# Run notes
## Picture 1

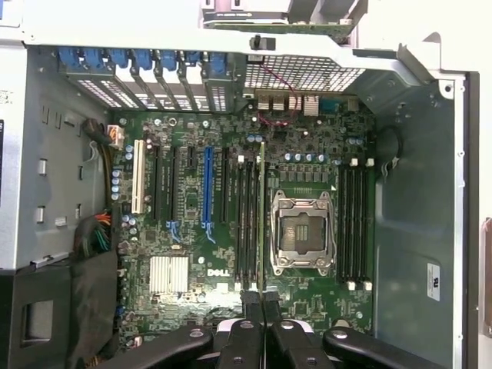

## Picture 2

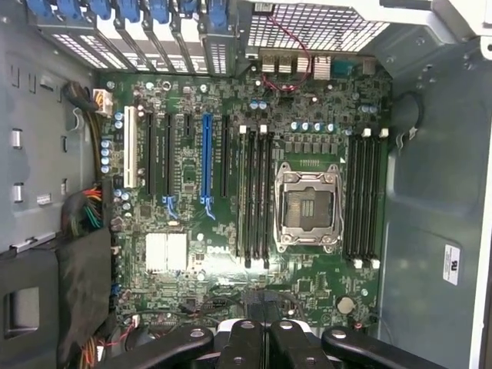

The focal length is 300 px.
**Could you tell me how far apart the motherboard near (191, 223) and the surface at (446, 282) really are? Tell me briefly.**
approx 24.9 cm

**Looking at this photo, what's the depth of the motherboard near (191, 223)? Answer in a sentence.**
It's roughly 34.3 cm from the lens.

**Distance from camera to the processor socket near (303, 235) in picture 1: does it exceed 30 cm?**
yes

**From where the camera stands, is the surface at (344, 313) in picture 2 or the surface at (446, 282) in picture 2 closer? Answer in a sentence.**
The surface at (446, 282) in picture 2 is nearer the lens.

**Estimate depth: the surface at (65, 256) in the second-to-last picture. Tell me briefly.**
Approximately 27.2 cm.

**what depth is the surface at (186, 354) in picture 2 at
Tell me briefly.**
Roughly 8.4 cm.

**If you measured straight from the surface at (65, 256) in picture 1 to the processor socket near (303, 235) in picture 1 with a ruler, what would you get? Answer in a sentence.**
My estimate is 25.1 cm.

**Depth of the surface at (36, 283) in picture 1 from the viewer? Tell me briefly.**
About 22.2 cm.

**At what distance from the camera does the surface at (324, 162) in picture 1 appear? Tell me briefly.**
37.2 cm from the camera.

